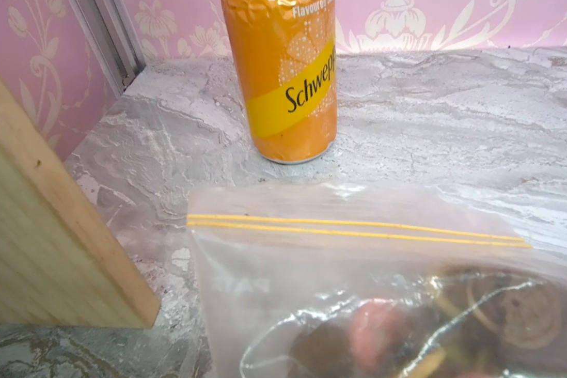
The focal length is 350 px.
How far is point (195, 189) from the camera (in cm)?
24.7
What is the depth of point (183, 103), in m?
0.33
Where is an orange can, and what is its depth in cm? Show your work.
Location: (282, 55)
Edges: (232, 53), (335, 49)
Span in pixels = √((335 - 232)² + (53 - 49)²) = 103 px
Real span ≈ 6.0 cm
Distance = focal length · real span / span in pixels = 350 · 6.0 / 103 = 20.4 cm
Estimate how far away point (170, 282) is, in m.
0.20
